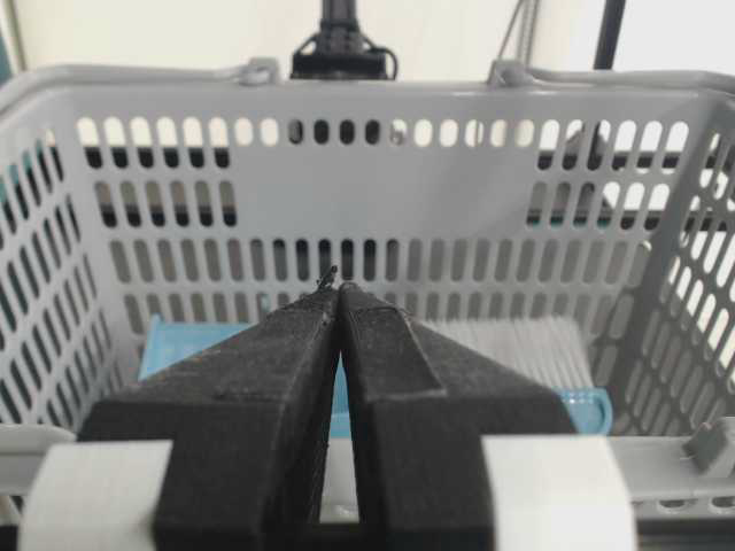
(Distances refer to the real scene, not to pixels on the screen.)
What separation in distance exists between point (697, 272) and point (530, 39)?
0.662m

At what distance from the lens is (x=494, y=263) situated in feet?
1.709

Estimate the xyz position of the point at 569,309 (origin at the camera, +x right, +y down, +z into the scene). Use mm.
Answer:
(158, 28, 538)

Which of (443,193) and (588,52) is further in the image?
(588,52)

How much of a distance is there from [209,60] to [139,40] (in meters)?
0.104

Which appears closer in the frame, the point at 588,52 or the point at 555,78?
the point at 555,78

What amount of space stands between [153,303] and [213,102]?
0.168 meters

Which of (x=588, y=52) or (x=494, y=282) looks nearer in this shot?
(x=494, y=282)

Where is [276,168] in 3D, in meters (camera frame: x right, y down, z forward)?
(-0.050, -0.066, 0.471)

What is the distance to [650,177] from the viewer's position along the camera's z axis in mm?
485

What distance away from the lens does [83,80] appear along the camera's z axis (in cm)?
43.2

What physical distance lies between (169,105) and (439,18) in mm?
685

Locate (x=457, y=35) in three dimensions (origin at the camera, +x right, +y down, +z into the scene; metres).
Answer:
(0.147, -0.336, 1.039)

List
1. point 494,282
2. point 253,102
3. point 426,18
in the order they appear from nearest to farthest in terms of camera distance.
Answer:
point 253,102 → point 494,282 → point 426,18

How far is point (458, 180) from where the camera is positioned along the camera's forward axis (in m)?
0.483

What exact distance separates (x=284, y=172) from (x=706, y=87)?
0.270 metres

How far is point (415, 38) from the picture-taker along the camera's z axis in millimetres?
1041

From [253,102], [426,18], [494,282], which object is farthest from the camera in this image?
[426,18]

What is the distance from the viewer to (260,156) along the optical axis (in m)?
0.467

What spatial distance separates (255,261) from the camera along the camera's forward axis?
0.526m

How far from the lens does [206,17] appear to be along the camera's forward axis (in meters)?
1.043

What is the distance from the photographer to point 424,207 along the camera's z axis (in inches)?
19.40

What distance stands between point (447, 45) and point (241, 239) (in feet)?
2.166
